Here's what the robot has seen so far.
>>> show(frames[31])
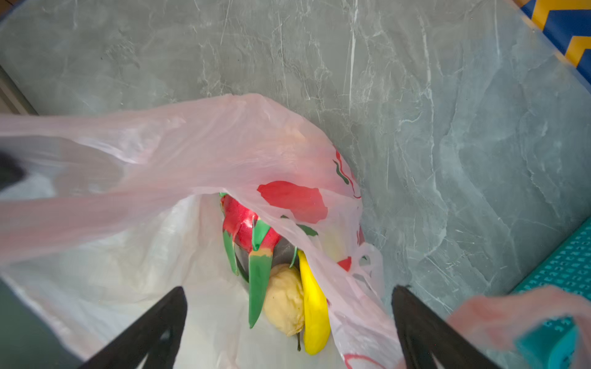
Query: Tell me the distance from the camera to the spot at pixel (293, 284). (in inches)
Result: 10.6 inches.
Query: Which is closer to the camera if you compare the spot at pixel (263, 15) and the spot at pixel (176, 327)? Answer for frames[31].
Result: The spot at pixel (176, 327).
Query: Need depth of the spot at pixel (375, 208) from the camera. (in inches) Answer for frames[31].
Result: 13.0 inches.
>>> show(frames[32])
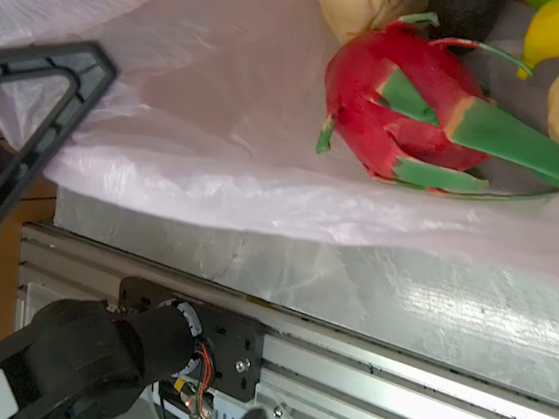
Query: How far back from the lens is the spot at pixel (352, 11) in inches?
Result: 12.2 inches.
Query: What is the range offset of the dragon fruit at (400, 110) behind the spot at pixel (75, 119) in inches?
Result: 2.3 inches.
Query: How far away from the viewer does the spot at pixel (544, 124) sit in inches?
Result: 11.9 inches.
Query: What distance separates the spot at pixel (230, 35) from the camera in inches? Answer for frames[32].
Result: 10.4 inches.
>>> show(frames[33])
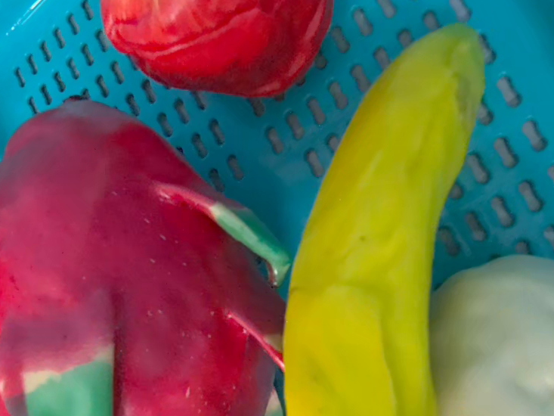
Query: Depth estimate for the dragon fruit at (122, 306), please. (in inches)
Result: 4.5 inches.
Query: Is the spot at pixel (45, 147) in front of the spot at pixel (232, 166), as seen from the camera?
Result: Yes.
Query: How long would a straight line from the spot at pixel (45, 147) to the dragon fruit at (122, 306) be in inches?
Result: 1.9 inches.
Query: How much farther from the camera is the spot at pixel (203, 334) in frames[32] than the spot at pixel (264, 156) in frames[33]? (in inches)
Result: 13.3 inches.
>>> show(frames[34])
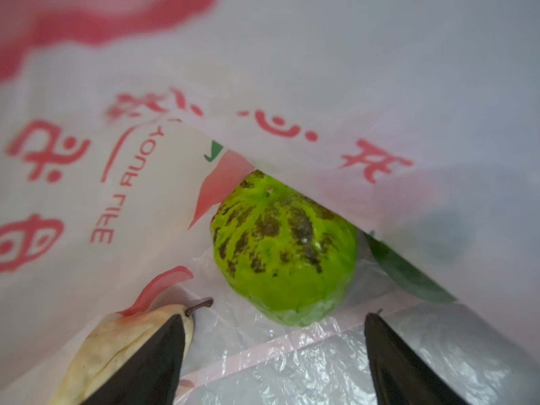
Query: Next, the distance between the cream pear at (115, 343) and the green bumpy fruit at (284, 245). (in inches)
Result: 5.1 inches.
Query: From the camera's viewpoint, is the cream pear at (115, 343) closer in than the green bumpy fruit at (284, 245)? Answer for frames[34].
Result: No.
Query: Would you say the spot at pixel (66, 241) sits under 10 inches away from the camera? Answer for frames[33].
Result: Yes.
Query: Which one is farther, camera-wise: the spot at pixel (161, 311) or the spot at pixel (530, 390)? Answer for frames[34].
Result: The spot at pixel (161, 311).
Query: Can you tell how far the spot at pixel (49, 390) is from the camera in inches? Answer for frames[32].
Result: 17.2 inches.
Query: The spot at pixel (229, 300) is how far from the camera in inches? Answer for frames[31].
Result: 12.7 inches.
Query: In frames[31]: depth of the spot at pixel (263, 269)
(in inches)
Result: 10.0 inches.
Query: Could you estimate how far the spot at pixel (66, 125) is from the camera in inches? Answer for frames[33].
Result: 5.5 inches.
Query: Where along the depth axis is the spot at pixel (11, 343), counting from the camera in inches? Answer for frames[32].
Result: 17.9 inches.
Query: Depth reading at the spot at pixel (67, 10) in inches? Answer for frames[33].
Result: 8.9 inches.
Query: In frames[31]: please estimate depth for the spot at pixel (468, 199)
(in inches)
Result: 13.0 inches.
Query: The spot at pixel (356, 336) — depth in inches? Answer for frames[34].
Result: 5.3 inches.
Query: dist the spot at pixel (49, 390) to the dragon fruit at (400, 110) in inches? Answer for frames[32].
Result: 12.8 inches.
